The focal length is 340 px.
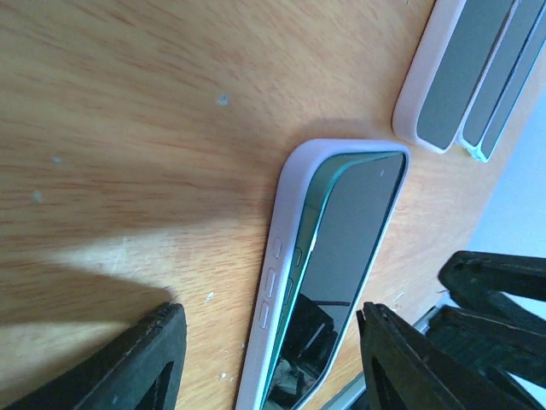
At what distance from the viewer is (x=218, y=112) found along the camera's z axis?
8.1cm

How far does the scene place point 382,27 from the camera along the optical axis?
120mm

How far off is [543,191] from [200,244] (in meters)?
0.684

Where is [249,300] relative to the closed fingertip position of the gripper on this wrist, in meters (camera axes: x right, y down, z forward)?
(-0.008, 0.003, 0.030)

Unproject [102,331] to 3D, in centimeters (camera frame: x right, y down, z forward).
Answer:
(-4.1, 3.1, 8.1)

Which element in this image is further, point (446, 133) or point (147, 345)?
point (446, 133)

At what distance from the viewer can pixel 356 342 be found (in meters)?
0.270

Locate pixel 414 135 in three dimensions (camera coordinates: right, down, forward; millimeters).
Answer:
(67, -31, 154)

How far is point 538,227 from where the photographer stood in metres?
0.575

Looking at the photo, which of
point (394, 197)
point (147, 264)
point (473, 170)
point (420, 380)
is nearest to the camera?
point (420, 380)

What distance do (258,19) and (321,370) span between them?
16.8cm

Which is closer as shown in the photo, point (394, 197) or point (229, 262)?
point (229, 262)

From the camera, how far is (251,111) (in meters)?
0.089

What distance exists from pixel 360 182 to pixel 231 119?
5.4 centimetres

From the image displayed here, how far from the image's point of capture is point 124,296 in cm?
8.2

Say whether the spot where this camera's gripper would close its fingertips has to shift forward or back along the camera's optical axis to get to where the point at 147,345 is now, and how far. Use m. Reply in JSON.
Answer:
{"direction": "back", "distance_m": 0.023}

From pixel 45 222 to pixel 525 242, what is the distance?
0.723m

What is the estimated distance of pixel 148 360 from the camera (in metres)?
0.073

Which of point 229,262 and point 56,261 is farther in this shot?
point 229,262

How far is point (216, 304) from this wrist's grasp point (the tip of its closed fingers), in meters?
0.024

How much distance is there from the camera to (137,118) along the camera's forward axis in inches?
2.63

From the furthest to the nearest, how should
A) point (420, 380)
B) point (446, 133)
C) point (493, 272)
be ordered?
point (446, 133), point (493, 272), point (420, 380)

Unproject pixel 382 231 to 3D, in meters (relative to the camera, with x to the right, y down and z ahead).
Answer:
(0.054, 0.014, 0.160)

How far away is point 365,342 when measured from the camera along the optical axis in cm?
9.7

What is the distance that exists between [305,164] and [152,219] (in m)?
0.048

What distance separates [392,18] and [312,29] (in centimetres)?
4.8

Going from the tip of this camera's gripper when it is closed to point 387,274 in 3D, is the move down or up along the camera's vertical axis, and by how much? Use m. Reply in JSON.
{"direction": "down", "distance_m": 0.022}
